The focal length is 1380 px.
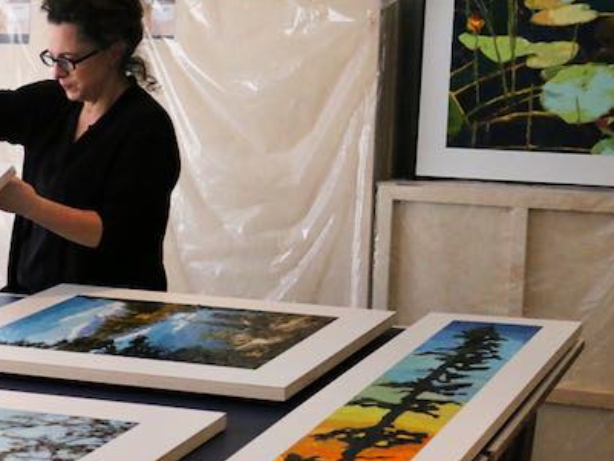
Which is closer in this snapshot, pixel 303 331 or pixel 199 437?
pixel 199 437

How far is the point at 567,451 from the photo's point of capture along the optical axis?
3.40 meters

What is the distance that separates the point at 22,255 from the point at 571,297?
4.70 feet

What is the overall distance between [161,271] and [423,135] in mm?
1163

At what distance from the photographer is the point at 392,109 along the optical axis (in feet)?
11.6

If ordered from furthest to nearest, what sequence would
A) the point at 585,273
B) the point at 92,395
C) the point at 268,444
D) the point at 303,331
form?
the point at 585,273 > the point at 303,331 > the point at 92,395 > the point at 268,444

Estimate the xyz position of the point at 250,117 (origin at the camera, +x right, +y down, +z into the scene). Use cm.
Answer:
(-14, -29, 348)

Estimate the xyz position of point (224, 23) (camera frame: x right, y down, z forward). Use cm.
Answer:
(-21, -52, 349)

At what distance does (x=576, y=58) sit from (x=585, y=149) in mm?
222

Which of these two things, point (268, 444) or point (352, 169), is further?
point (352, 169)

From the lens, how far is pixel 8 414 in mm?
1510

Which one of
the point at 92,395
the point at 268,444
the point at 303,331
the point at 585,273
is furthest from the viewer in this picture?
the point at 585,273

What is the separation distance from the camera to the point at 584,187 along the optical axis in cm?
343

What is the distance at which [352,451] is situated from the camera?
1.40 metres

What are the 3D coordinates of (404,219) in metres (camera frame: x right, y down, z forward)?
(0.24, -0.03, 3.44)

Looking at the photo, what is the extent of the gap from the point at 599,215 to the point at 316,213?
69cm

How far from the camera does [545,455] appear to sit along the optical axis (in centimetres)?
341

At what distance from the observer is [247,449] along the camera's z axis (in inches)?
55.3

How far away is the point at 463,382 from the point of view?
1.73m

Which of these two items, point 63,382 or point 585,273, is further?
point 585,273

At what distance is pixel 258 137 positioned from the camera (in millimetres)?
3480

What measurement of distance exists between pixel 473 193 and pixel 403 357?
1.56 metres

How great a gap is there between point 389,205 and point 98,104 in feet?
3.36
